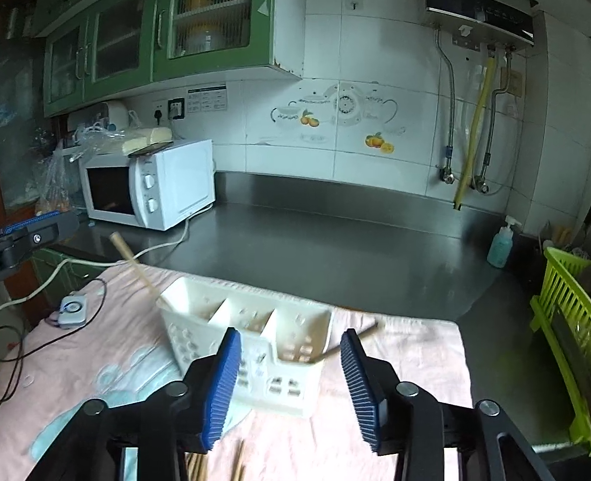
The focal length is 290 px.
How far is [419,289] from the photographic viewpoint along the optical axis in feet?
2.044

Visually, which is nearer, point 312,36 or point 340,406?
point 340,406

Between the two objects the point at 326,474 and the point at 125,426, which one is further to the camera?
the point at 326,474

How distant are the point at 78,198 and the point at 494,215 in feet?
5.482

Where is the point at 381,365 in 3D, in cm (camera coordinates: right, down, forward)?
(3.0, 4.2, 9.0)

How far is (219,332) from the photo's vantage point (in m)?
0.273

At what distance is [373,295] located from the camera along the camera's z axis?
0.596 meters

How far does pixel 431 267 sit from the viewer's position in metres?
0.720

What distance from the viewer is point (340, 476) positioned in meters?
0.240

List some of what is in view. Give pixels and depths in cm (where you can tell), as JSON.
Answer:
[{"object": "wooden utensil handle", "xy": [134, 264]}, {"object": "pink cloth", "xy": [99, 362], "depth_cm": 35.3}, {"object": "white slotted utensil holder", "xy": [261, 343], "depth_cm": 26.6}, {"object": "soap bottle", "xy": [500, 245], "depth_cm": 72.3}]

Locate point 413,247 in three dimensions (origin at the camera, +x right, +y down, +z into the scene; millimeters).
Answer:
(361, 17, 829)

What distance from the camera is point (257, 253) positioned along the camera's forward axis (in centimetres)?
73.8

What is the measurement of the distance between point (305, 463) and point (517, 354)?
1.538ft

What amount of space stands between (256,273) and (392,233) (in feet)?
1.629

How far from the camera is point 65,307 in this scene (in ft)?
1.390

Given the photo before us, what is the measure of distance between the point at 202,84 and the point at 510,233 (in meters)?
1.189

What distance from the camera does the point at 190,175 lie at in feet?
2.888

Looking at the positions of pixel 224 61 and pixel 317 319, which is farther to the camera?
pixel 224 61
